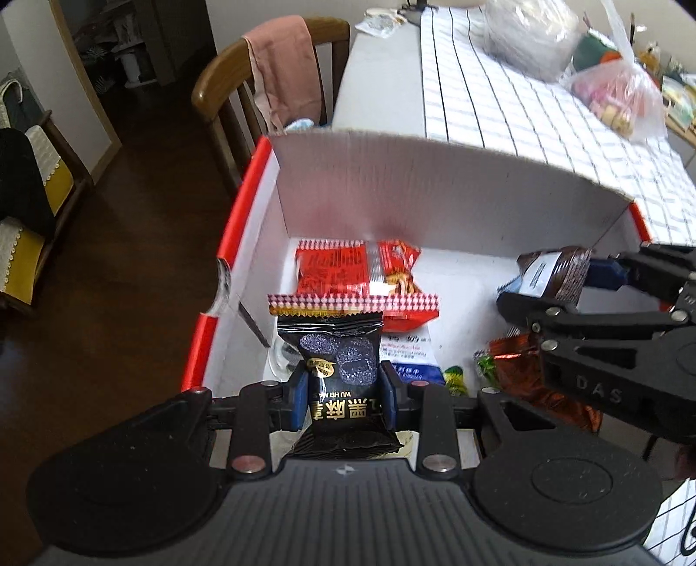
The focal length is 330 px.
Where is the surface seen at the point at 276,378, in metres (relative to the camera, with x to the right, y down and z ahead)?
(-0.047, 0.062, 0.219)

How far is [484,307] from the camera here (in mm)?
243

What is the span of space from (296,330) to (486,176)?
6.15 inches

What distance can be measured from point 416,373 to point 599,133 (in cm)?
54.2

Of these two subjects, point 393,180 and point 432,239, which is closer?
point 393,180

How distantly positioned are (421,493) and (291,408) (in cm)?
5.8

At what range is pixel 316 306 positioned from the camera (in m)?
0.17

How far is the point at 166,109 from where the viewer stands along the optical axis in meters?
1.64

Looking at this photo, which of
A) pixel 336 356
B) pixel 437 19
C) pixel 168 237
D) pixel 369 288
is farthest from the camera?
pixel 168 237

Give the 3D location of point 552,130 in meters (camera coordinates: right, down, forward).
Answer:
(0.313, -0.238, 0.370)

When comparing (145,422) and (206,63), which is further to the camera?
(206,63)

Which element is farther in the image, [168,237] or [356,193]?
[168,237]

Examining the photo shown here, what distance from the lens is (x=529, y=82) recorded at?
1.458 ft

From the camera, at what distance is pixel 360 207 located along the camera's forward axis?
233 millimetres

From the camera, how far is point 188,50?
6.042 feet

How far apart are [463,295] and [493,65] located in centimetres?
52.4

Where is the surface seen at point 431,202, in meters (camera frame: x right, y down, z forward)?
(0.063, -0.062, 0.221)

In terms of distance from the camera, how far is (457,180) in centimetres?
19.9

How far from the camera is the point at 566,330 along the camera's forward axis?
11.3 cm

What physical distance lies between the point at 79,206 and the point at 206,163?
76.2 centimetres

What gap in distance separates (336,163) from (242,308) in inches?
4.27

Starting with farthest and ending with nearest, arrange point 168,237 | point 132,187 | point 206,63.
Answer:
point 206,63 > point 132,187 > point 168,237

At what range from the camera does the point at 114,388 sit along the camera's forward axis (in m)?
0.87
